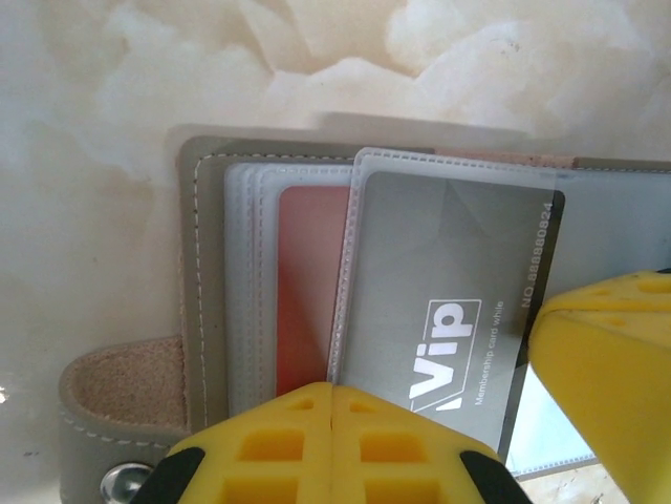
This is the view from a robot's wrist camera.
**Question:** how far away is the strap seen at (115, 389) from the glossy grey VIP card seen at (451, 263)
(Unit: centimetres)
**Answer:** 7.8

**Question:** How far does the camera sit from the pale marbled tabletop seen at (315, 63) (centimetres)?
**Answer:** 8.7

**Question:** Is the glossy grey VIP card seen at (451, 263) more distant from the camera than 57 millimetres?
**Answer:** Yes.

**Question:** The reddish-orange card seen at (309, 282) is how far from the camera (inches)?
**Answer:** 3.4

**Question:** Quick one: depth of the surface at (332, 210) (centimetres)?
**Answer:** 8.4

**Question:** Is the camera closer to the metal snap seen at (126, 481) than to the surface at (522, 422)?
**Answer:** Yes.

